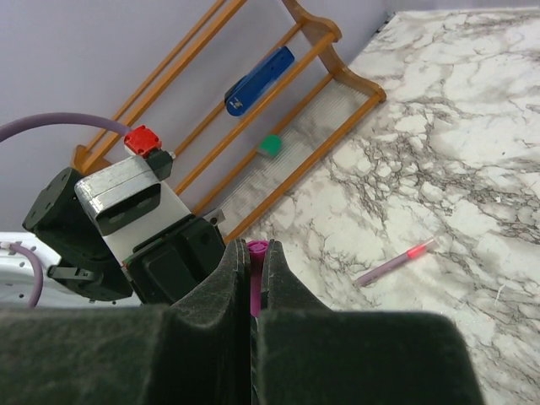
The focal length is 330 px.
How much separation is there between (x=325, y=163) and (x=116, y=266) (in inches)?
17.12

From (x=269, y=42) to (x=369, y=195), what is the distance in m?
0.406

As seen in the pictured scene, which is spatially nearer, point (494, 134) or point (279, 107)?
point (494, 134)

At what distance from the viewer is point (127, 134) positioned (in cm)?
20.5

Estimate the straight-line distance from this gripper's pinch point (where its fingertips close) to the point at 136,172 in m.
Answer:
0.093

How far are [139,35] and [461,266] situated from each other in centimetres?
65.0

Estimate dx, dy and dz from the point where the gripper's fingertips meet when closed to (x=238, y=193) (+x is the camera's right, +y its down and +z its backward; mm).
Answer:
(-73, -45, -615)

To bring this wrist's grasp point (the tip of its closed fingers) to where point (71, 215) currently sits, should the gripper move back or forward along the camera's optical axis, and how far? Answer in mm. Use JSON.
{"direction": "forward", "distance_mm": 99}

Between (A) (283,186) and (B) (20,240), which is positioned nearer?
(B) (20,240)

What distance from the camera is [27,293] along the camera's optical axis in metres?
0.421

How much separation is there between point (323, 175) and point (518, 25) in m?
0.395

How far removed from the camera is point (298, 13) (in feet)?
2.038

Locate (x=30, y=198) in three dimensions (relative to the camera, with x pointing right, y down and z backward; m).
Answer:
(-0.484, -0.012, -0.654)

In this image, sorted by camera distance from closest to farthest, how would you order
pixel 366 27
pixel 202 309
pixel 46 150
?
pixel 202 309, pixel 46 150, pixel 366 27

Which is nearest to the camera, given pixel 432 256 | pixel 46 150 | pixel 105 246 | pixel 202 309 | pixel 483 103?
pixel 202 309

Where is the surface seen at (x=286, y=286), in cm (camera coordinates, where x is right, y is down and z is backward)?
(0.4, 2.2, -9.1)

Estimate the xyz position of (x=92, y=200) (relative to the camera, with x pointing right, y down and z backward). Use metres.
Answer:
(-0.098, -0.002, -0.179)

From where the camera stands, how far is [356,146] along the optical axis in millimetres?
613

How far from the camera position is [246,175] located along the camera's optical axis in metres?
0.781

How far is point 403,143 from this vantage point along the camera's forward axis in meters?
0.549

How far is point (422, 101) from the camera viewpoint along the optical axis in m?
0.571

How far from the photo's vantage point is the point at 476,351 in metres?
0.031

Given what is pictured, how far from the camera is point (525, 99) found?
45.9cm

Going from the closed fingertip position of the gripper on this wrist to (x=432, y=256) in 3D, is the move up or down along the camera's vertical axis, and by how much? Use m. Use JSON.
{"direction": "down", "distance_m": 0.048}

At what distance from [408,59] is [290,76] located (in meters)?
0.258

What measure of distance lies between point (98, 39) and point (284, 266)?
2.139 feet

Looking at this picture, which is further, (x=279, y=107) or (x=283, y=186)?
(x=279, y=107)
